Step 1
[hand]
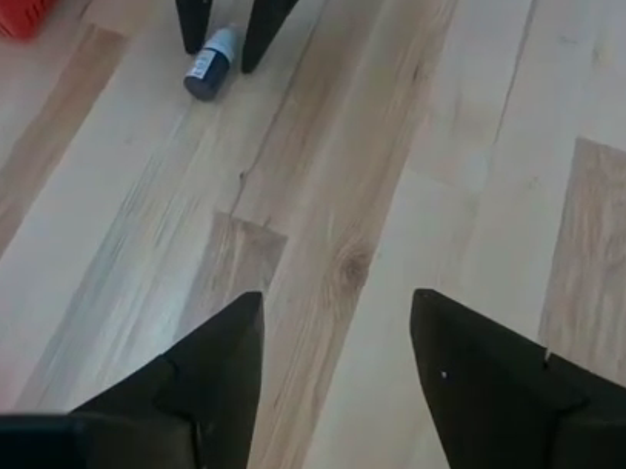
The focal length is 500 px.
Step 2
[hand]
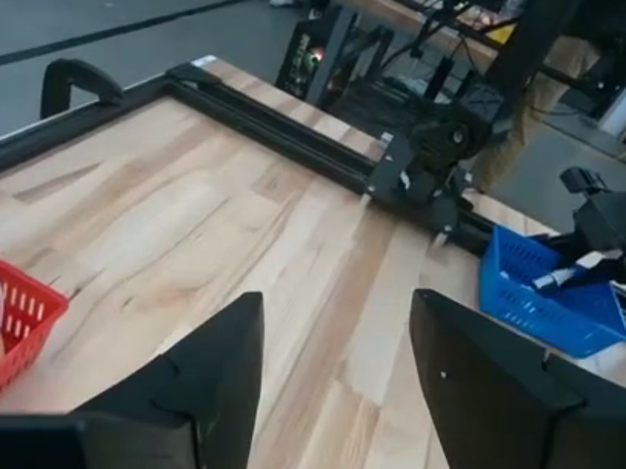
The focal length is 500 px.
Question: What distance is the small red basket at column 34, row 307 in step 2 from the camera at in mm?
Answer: 320mm.

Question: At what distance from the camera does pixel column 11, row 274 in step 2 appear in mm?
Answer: 313mm.

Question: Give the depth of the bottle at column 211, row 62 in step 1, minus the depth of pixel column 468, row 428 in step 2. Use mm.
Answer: 190mm.

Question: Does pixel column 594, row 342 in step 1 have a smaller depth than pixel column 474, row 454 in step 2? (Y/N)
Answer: N.

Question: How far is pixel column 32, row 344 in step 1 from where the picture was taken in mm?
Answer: 233mm.

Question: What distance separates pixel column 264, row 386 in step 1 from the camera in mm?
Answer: 233mm.

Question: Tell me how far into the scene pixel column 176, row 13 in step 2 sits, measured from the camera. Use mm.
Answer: 3486mm.

